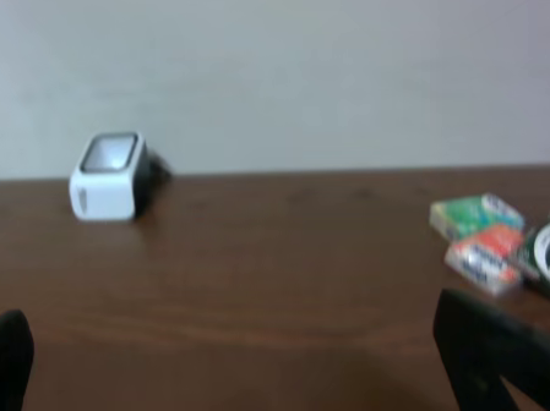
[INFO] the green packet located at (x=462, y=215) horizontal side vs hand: right
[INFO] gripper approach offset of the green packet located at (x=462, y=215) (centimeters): 30.1
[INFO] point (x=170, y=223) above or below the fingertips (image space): above
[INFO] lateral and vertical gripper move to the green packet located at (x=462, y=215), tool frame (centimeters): right: 25.5 and down: 12.9
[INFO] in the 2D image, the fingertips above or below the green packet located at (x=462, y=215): below
